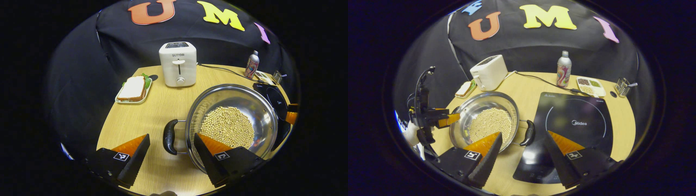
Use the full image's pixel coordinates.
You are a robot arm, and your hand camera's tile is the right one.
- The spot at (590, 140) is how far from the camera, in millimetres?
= 157
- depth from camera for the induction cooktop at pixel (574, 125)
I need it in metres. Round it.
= 0.21
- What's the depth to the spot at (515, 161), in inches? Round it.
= 8
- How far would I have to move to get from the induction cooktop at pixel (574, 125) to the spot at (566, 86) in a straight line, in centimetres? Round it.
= 26
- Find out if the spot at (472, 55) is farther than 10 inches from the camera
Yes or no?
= Yes.
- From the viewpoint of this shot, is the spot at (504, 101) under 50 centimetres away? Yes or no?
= Yes.
